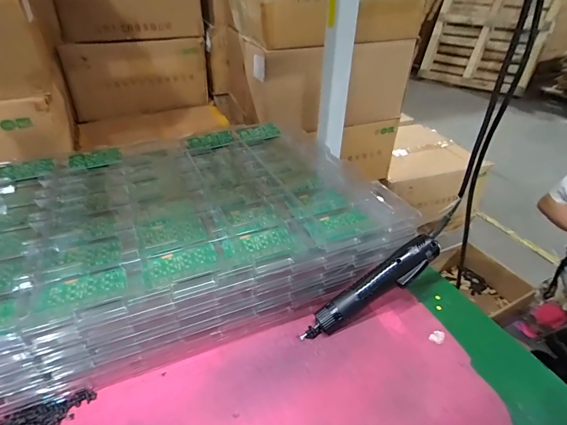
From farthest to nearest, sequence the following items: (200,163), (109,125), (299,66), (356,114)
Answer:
(356,114) → (109,125) → (299,66) → (200,163)

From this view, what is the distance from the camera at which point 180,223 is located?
0.521m

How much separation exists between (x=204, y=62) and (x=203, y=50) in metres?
0.044

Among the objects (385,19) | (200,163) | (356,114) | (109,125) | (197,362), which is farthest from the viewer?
(356,114)

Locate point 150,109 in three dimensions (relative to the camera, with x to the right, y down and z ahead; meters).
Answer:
(-0.569, -0.439, 1.483)

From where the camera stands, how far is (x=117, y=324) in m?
0.389

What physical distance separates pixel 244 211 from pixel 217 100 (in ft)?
4.044

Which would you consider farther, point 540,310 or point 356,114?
point 356,114

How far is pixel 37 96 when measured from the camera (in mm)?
862

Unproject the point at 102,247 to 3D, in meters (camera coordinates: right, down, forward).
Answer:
(-0.249, 0.049, 0.475)

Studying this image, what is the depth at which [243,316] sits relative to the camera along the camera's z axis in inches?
18.28

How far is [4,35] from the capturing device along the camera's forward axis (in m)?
0.768

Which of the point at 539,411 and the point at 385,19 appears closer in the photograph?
the point at 539,411

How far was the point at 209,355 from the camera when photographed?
0.447m

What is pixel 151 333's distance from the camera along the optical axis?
0.410 meters

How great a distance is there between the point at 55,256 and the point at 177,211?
6.90 inches

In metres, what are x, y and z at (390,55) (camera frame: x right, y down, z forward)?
(0.397, -0.588, 1.335)

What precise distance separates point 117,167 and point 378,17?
1.100 meters

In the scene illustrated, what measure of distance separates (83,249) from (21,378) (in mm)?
165

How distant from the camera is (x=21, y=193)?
0.577 meters

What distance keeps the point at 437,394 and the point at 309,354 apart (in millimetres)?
154

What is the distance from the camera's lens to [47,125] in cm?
87.4

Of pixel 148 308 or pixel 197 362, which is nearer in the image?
pixel 148 308
